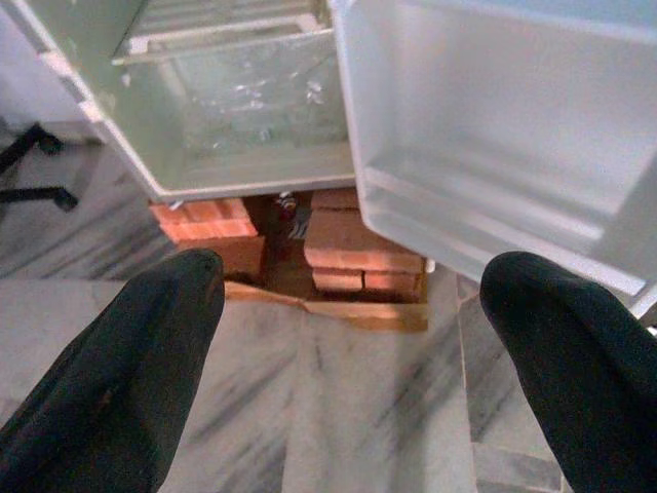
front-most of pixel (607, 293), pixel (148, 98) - pixel (607, 293)
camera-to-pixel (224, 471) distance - 29 in
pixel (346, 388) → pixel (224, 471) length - 10 in
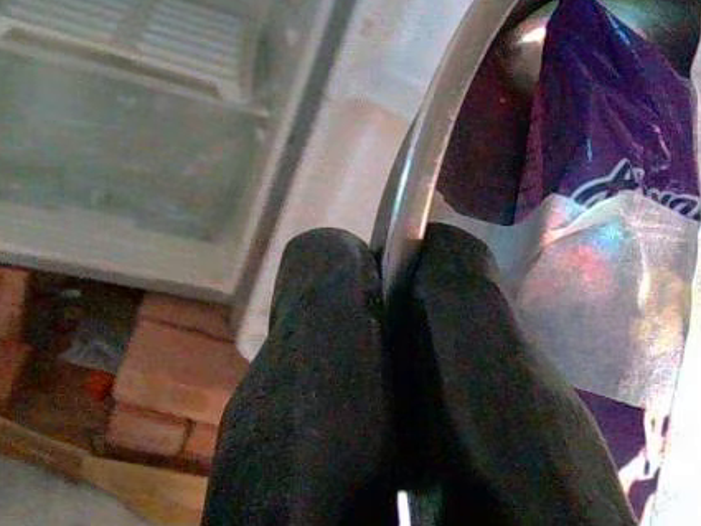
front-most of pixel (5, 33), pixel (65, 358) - pixel (5, 33)
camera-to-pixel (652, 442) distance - 5 in
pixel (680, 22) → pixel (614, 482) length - 5 in
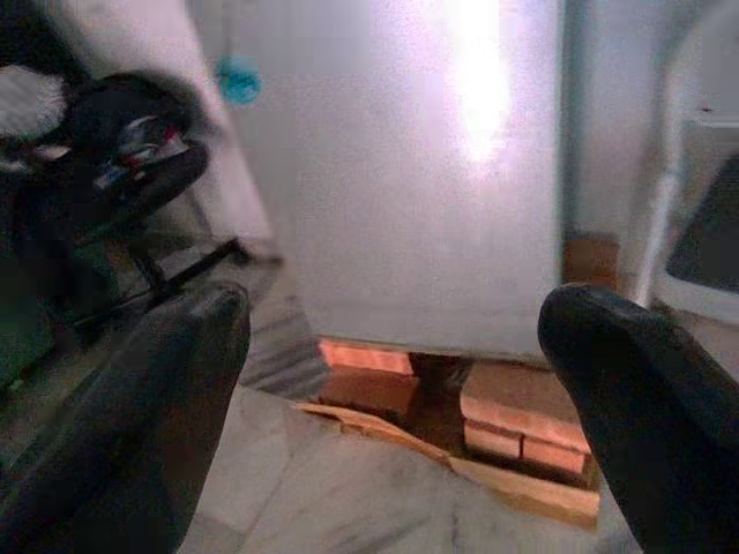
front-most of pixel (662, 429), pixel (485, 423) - pixel (662, 429)
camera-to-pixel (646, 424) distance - 3 in
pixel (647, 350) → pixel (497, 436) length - 31 in
